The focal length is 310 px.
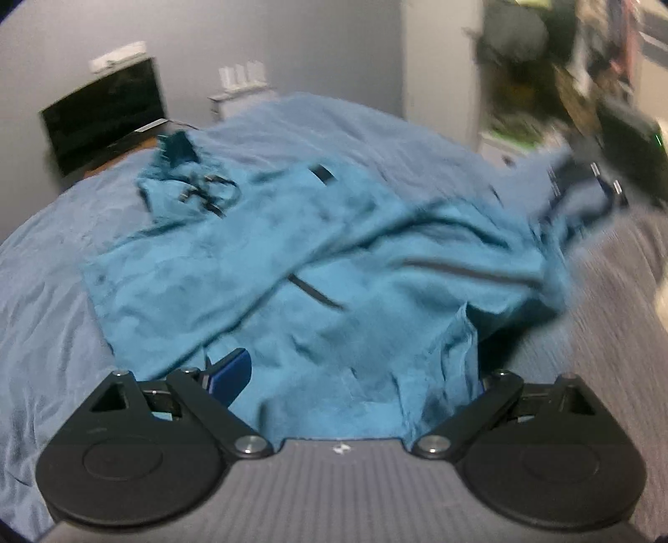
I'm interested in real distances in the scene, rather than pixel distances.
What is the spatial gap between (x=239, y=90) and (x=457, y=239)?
1.974m

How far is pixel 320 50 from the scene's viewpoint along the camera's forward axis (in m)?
1.971

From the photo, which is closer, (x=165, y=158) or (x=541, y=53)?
(x=165, y=158)

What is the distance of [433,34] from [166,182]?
2555mm

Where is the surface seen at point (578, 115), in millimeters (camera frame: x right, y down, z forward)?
(1368, -914, 1157)

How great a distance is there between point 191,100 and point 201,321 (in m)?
2.029

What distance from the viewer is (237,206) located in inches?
22.69

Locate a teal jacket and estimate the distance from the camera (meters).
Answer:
[259,267], 0.456 meters

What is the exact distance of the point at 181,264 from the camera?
1.547 feet

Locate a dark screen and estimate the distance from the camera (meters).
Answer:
[105,117], 1.380 meters

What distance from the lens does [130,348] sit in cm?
34.4

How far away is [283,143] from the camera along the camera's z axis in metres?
0.850

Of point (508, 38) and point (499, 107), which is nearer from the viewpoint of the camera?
point (508, 38)

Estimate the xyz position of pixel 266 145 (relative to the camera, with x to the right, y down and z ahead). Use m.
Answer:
(-0.204, -0.393, 0.850)

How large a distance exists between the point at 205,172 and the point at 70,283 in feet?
1.314

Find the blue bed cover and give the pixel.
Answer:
[42, 301]

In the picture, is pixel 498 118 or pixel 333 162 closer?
pixel 333 162

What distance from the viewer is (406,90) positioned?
8.214 feet

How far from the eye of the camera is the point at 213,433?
6.3cm

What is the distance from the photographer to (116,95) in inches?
52.84
